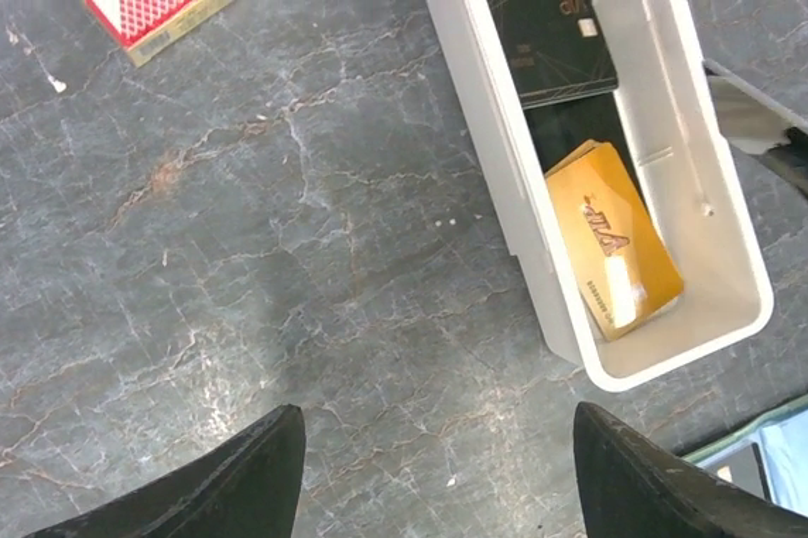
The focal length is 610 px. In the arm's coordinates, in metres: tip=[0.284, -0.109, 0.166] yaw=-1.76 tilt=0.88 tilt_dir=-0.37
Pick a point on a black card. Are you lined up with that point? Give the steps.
Black card: pixel (553, 43)
Where the gripper would land, going straight down: (370, 373)
Error right in the picture ≈ 0.084 m
Error up in the picture ≈ 0.157 m
Picture right, in the arm's axes = (cos(yaw), sin(yaw)) = (cos(-1.76), sin(-1.76)) = (-0.188, -0.982)
Picture up, in the arm's axes = (-sin(yaw), cos(yaw)) = (0.982, -0.188)
Move = error right * picture right + error up * picture up = 0.084 * (-0.188, -0.982) + 0.157 * (0.982, -0.188) = (0.138, -0.112) m
Goal = tip + move = (0.284, -0.109) + (0.138, -0.112) = (0.422, -0.221) m
Length of the move = sqrt(0.138^2 + (-0.112)^2) = 0.178 m
Lined up (within 0.02 m)? 0.178 >= 0.02, so no
